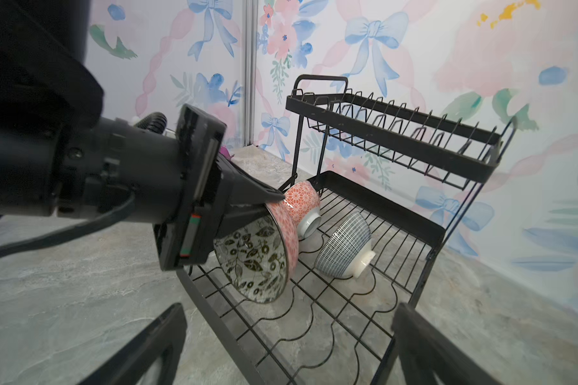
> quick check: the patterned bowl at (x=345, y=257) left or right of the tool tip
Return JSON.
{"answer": "right"}
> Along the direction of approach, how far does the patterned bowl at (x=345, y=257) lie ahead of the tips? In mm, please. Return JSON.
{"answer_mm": 181}
